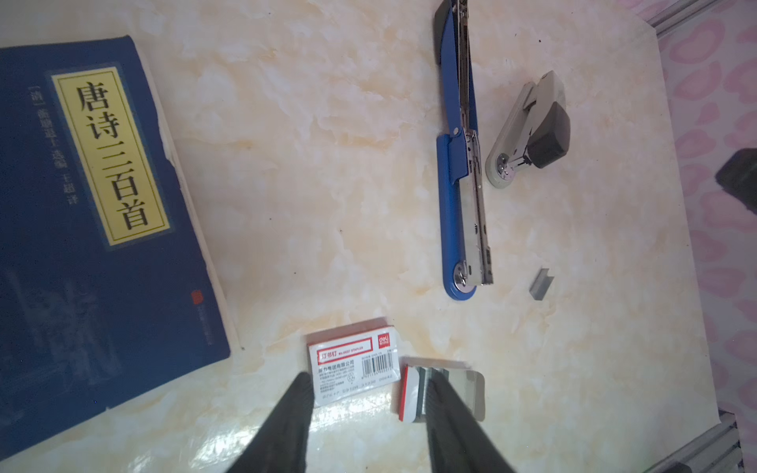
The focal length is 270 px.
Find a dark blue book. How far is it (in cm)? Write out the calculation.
Position in the image: (94, 229)
Opposite edges: (115, 38), (115, 406)
Apparent span = 406 - 38 = 368 px
Physical span: about 19.1 cm
Depth = focal length * physical span / apparent span = 270 * 19.1 / 368 = 14.0 cm
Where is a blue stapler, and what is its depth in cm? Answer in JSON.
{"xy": [462, 184], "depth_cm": 24.9}
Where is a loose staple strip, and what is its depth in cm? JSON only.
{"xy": [541, 283], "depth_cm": 30.7}
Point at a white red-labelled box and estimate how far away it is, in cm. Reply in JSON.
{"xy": [353, 360], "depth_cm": 19.6}
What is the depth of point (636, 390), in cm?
35.9
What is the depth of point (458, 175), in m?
0.250
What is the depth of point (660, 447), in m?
0.366
